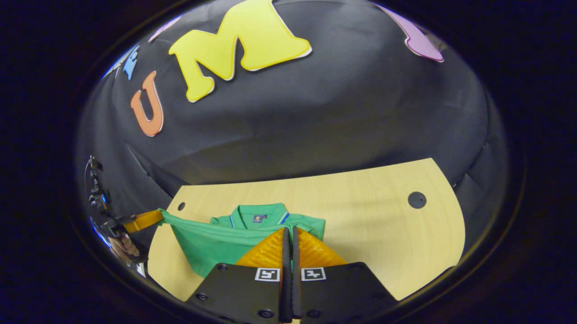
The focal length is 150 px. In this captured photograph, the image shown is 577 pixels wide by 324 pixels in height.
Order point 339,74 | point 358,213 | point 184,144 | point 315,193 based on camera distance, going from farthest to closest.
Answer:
1. point 184,144
2. point 315,193
3. point 358,213
4. point 339,74

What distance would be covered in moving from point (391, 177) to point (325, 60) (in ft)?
1.19

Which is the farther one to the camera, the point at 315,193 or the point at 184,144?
the point at 184,144

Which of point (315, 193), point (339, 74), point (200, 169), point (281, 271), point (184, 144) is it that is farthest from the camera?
point (200, 169)

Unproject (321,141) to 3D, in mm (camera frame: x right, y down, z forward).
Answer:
(76, -67, 337)

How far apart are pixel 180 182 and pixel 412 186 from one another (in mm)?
968

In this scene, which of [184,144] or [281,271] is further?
[184,144]

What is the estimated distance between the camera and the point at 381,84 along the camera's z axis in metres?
0.20

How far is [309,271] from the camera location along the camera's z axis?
6.0 centimetres

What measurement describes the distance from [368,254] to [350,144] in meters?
0.29

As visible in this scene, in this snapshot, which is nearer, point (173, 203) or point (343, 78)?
point (343, 78)

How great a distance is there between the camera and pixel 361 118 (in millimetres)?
270

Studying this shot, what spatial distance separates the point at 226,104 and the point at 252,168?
0.792 ft

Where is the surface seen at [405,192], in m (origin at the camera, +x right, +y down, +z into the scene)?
(0.294, 0.078, 0.271)

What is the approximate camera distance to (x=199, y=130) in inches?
14.28

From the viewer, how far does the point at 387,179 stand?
1.075 feet

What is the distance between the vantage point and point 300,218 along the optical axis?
32.6cm

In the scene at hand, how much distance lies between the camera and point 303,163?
403 millimetres

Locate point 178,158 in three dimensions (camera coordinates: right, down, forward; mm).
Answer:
(-469, -33, 477)

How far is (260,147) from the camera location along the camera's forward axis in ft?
1.24

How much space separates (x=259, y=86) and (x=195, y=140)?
298 millimetres

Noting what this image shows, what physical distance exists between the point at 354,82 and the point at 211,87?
321 mm

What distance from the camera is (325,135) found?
1.055ft
